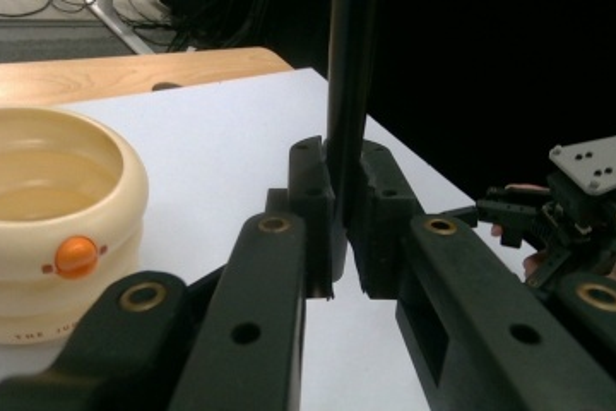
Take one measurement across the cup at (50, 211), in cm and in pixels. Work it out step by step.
True size ≈ 12.5 cm
Edges: (50, 108), (50, 339)
Size in pixels = 339 − 108 = 231 px
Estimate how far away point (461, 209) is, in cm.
34.3
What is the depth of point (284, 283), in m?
0.063
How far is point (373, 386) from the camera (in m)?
0.276
